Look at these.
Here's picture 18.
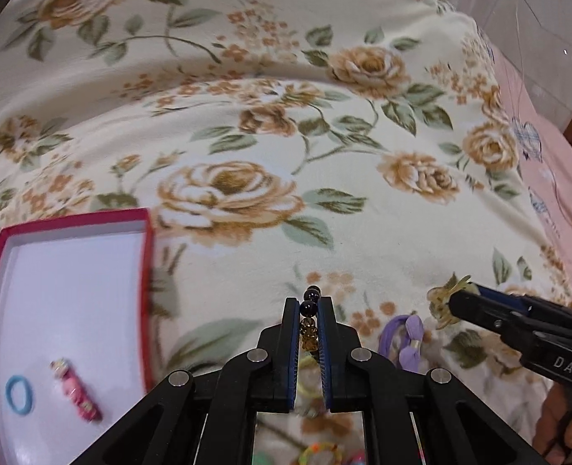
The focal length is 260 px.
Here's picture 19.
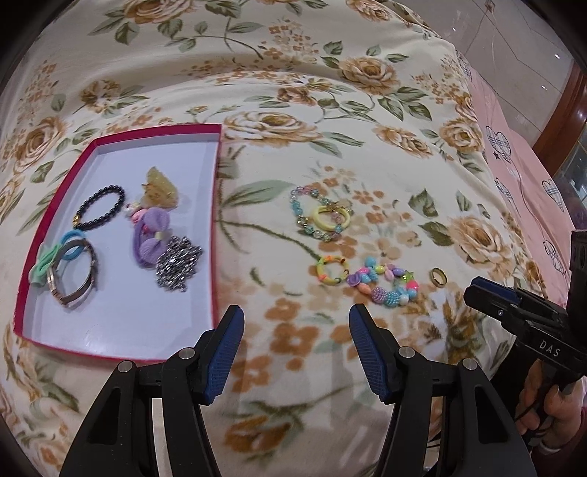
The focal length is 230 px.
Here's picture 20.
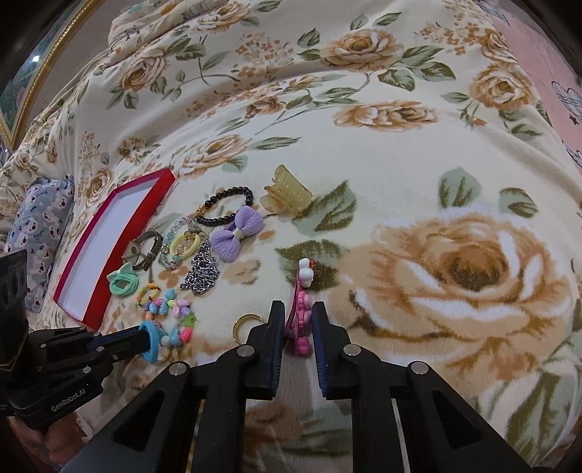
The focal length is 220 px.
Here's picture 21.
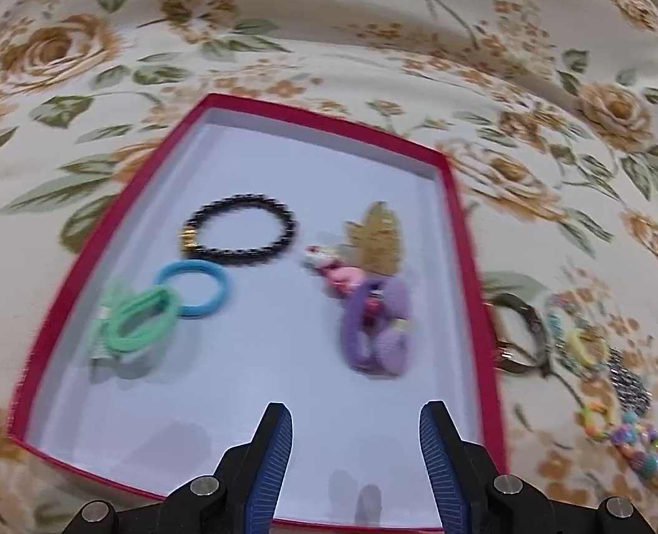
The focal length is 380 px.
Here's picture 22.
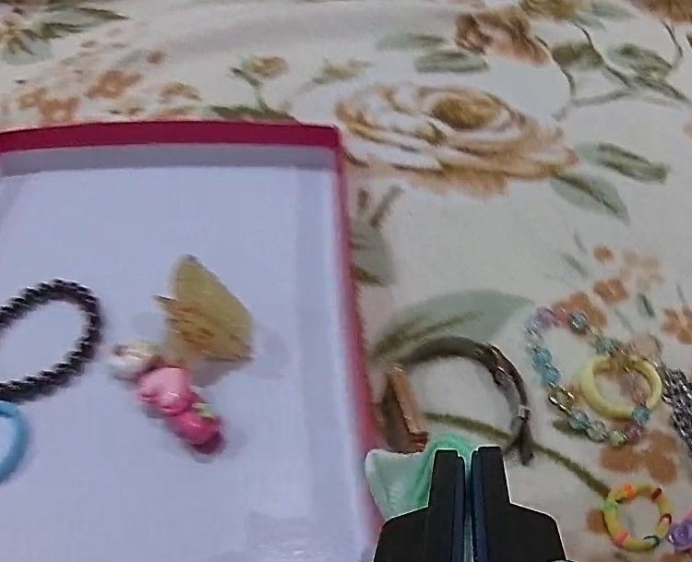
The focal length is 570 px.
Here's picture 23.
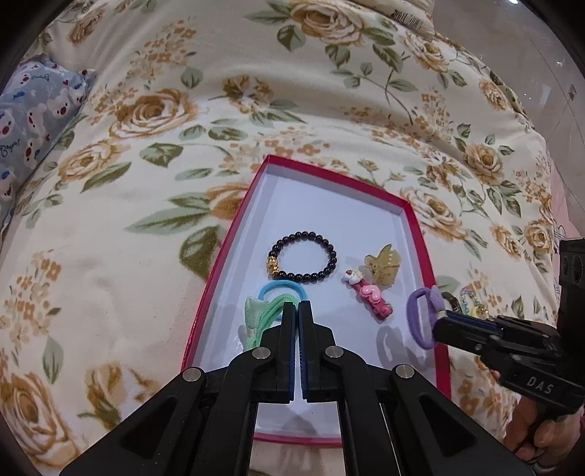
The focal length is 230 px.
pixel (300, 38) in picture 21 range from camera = 43.7 centimetres
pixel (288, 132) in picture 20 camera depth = 29.1 centimetres
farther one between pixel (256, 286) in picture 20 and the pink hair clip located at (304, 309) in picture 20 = pixel (256, 286) in picture 20
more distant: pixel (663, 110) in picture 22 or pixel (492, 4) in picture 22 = pixel (492, 4) in picture 22
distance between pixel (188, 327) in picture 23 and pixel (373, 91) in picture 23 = 52.6 centimetres
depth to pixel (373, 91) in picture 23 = 37.8 centimetres
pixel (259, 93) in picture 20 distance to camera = 41.5 centimetres
